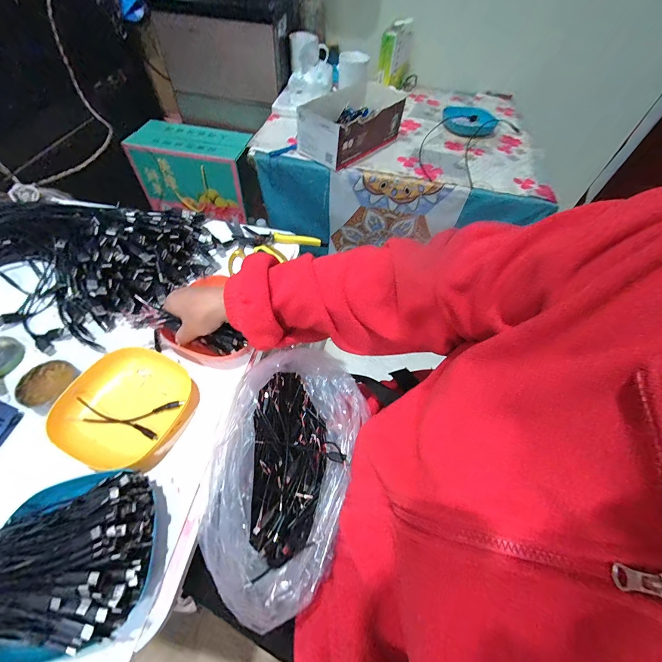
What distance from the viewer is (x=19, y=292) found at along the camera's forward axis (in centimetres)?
48.3

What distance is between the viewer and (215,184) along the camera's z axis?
889 millimetres

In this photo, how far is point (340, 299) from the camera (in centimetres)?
34.5

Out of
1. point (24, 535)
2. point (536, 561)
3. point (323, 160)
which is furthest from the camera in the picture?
point (323, 160)

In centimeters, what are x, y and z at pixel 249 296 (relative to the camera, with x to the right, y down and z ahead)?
(-8.9, -3.7, 33.4)

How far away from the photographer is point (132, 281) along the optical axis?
0.452 m

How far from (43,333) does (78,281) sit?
8.9 centimetres

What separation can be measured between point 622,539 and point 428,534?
0.109 meters

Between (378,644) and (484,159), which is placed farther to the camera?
(484,159)

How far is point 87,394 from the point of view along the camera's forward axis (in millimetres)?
384

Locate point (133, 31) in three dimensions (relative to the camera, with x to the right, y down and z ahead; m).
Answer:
(-0.501, -0.759, 0.779)

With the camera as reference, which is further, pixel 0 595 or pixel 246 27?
pixel 246 27

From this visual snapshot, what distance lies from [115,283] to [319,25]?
3.128 feet

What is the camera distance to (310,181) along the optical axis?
739 millimetres

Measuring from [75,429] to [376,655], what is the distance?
0.396 metres

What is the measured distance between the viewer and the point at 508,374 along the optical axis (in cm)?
23.8

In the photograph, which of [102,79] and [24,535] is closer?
[24,535]

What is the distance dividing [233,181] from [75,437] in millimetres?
755

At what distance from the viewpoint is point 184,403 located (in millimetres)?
392

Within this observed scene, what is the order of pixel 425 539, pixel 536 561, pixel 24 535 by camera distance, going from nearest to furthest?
pixel 536 561, pixel 425 539, pixel 24 535

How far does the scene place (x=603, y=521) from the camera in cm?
16.7

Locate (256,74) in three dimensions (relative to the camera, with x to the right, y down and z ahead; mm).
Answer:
(-201, -694, 832)
